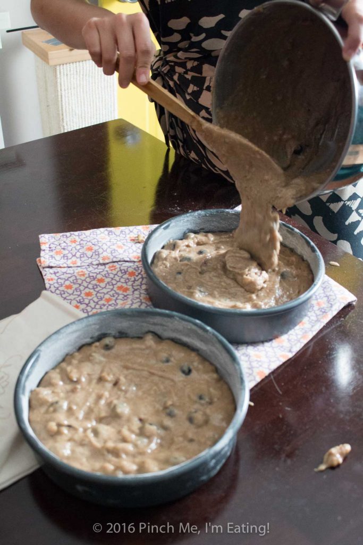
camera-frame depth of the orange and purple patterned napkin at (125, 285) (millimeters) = 1080
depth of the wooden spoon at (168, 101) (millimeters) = 1034
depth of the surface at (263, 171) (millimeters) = 1007
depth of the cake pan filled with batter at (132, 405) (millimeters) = 854
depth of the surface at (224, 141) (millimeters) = 1010
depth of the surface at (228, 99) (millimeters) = 1041
